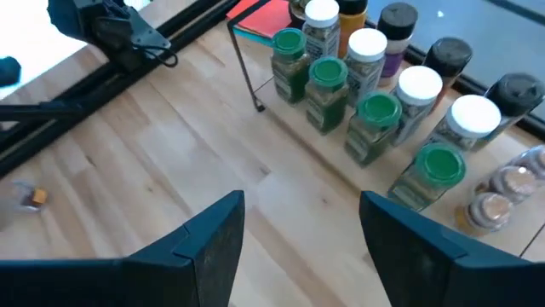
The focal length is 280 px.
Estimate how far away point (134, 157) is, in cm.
48.0
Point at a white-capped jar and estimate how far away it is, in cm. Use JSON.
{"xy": [320, 26], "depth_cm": 34.1}
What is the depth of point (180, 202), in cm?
43.4
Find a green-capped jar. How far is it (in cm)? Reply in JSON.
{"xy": [434, 173], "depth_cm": 25.6}
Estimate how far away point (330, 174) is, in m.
0.424
